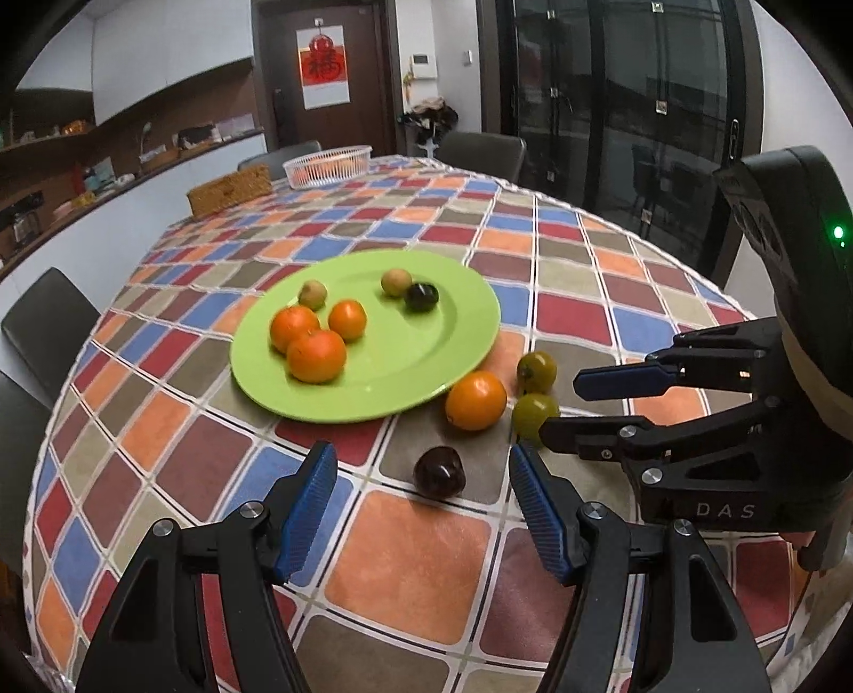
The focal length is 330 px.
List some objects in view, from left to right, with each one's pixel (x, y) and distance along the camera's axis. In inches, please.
- brown wicker basket: [214, 196], 27.9 in
- black chair: [274, 160], 40.3 in
- light brown round fruit: [313, 295], 10.9 in
- white plastic basket: [338, 164], 29.9 in
- light brown round fruit: [394, 282], 11.1 in
- green plate: [403, 360], 9.3 in
- dark brown round fruit: [419, 297], 10.4 in
- dark brown round fruit: [439, 473], 6.0 in
- black chair: [502, 156], 26.1 in
- green round fruit: [536, 370], 7.7 in

